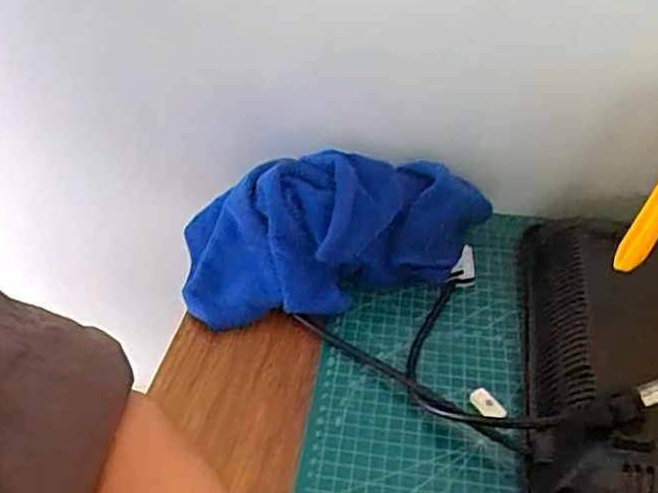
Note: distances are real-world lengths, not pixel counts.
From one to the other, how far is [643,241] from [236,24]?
0.930 feet

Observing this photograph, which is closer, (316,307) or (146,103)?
(146,103)

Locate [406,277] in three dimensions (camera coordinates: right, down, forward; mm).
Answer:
(61, 24, 529)

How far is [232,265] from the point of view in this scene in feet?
1.731

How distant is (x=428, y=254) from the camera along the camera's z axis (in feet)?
1.745

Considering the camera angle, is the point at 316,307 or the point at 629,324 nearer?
the point at 629,324

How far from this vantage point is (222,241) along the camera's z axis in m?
0.530

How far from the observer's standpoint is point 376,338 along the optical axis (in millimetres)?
504

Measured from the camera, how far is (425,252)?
530 mm

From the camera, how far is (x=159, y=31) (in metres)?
0.389

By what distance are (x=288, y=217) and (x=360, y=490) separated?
7.92 inches

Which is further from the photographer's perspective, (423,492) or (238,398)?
(238,398)

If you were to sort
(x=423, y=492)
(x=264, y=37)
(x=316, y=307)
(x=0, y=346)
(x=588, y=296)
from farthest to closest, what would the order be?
(x=316, y=307) → (x=588, y=296) → (x=423, y=492) → (x=264, y=37) → (x=0, y=346)

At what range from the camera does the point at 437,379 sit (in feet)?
1.560

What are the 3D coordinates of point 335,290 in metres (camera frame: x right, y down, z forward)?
(0.005, 0.034, 0.518)

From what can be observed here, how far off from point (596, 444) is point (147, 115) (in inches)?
14.35

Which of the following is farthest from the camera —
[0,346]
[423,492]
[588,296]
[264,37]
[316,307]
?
[316,307]

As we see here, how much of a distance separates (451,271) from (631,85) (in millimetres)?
189

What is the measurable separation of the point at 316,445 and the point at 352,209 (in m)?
0.170

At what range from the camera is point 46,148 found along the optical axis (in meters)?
0.578

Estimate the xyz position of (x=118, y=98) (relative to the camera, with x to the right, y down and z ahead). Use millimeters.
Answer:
(-153, -107, 486)

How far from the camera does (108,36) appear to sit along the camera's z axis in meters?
0.435

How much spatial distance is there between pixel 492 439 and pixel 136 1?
0.343 meters
